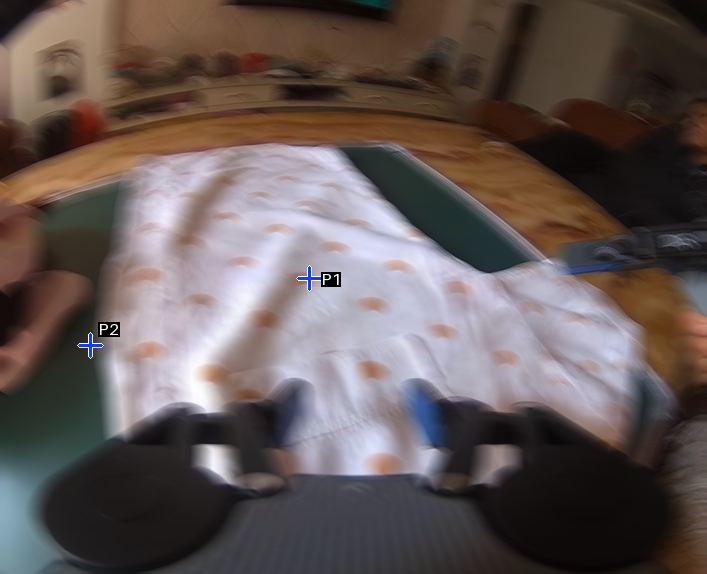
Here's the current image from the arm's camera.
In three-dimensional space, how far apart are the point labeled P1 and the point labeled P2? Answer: 17.3 cm.
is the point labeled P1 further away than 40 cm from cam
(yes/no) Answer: No.
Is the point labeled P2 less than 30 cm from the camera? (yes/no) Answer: Yes.
